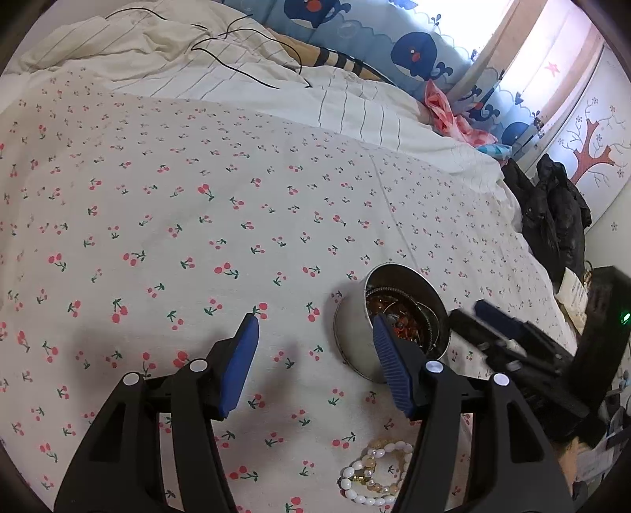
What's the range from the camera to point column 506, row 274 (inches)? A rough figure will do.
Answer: 15 inches
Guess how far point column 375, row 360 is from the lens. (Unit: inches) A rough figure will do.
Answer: 6 inches
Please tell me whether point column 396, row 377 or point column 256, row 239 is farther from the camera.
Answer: point column 256, row 239
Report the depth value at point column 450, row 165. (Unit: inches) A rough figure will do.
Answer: 23 inches
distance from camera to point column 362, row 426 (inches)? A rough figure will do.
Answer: 6 inches
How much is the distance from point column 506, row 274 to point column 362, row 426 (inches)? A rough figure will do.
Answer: 17 inches
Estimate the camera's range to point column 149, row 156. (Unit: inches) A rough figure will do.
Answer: 8 inches
